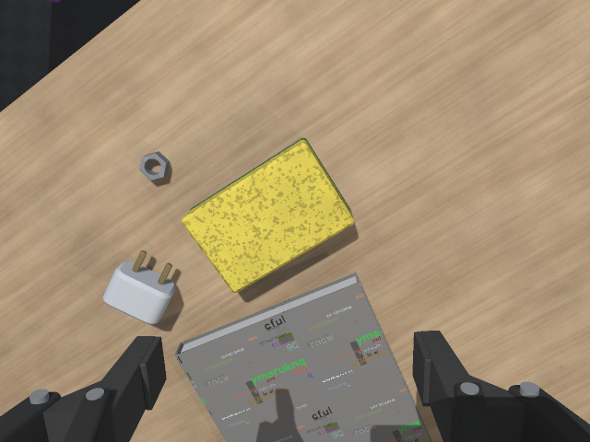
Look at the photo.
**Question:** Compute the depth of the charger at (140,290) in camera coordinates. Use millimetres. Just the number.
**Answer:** 330

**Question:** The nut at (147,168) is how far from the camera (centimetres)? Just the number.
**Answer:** 32.7

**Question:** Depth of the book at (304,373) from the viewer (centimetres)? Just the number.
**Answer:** 35.5

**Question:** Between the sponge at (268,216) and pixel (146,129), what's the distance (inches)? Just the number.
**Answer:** 3.9

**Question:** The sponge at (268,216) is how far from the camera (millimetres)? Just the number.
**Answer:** 313

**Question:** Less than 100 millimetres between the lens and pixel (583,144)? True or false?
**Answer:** False

